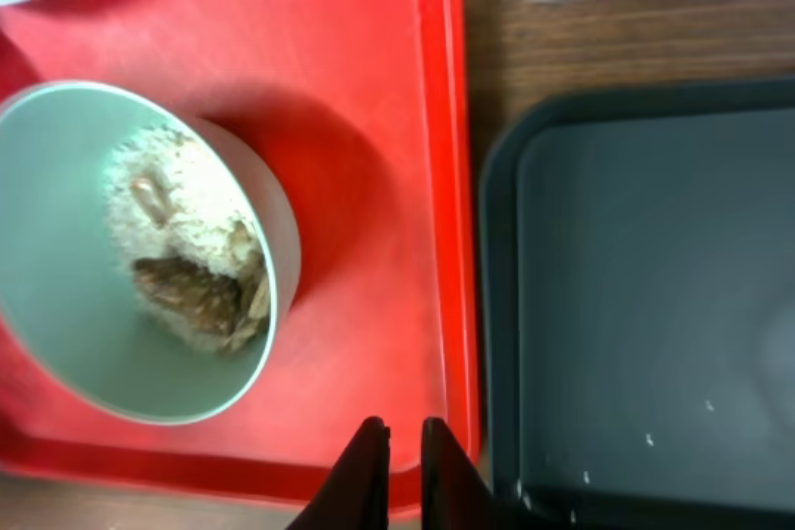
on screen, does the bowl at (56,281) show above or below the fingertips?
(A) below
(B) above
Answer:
B
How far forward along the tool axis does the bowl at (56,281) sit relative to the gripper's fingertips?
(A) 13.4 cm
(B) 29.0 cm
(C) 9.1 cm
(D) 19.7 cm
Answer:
C
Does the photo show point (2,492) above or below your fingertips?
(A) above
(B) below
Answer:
B
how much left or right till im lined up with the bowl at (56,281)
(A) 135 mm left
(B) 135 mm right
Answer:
A
